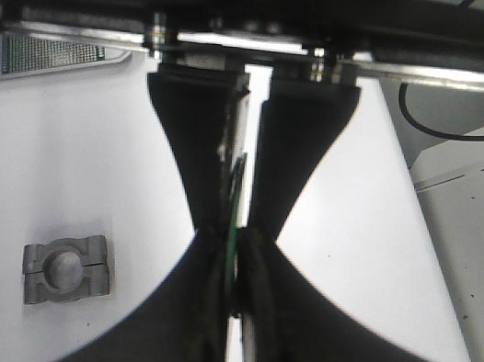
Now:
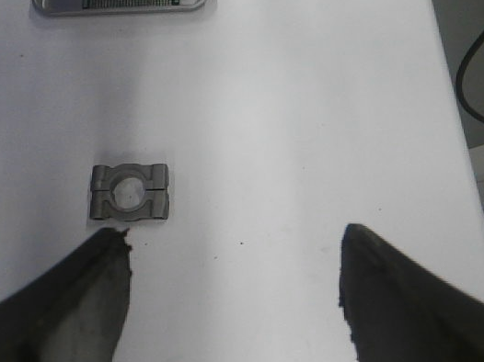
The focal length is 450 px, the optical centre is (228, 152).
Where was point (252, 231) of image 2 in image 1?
hidden
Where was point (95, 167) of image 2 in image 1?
[26, 247]
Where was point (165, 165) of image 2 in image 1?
[101, 237]
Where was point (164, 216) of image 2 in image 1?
[104, 291]
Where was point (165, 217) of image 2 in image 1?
[106, 292]
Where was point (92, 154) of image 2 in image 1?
[23, 231]
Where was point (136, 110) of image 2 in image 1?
[68, 177]
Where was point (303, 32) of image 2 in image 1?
hidden
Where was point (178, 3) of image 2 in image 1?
[103, 57]
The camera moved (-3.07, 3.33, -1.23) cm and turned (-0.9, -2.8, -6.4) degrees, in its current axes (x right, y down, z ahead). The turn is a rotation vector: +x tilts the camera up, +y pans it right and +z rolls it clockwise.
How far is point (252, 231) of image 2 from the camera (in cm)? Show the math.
Match in image 1: hidden, so can't triangulate
Depth: about 31.2 cm
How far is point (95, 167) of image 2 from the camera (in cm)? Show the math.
Match in image 1: (26, 247)
Lens distortion: small
Without the rotation = (26, 247) rotated by (0.9, 2.8, 6.4) degrees = (44, 216)
Disparity in x = 44 - 95 = -51 px
Pixels from centre = 44 - 228 = -184 px
Depth = (focal length * move right - pixels from centre * move ahead) / disparity = (450 * (-3.07) - (-184) * (-1.23)) / (-51) = (-1381.5 - 226.32) / (-51) = -1607.82 / (-51) = 31.5 cm
